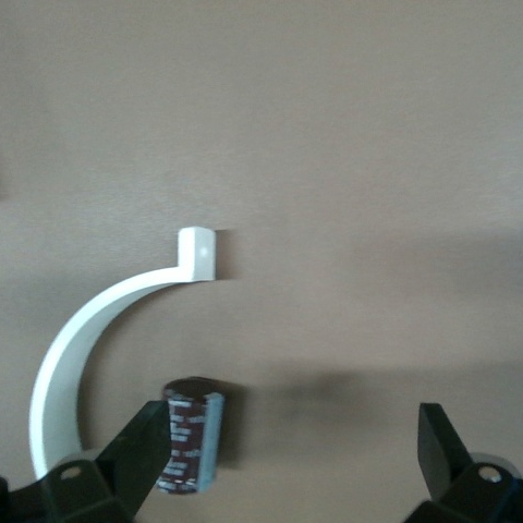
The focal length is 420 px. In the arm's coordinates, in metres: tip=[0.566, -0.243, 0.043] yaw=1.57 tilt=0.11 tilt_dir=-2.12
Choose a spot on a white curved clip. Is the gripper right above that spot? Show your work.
White curved clip: at (89, 328)
Where the gripper would land: (309, 385)
Offset right in the picture ≈ -0.105 m
Offset up in the picture ≈ 0.033 m
Picture right, in the arm's axes = (cos(yaw), sin(yaw)) = (cos(1.57), sin(1.57)) = (0.001, 1.000)
Picture up, in the arm's axes = (-sin(yaw), cos(yaw)) = (-1.000, 0.001)
Move = offset right * picture right + offset up * picture up = -0.105 * (0.001, 1.000) + 0.033 * (-1.000, 0.001) = (-0.033, -0.105) m
Goal = tip + move = (0.566, -0.243) + (-0.033, -0.105) = (0.533, -0.348) m
Length of the move = sqrt((-0.033)^2 + (-0.105)^2) = 0.110 m
Lined up (within 0.02 m)? 0.110 >= 0.02, so no
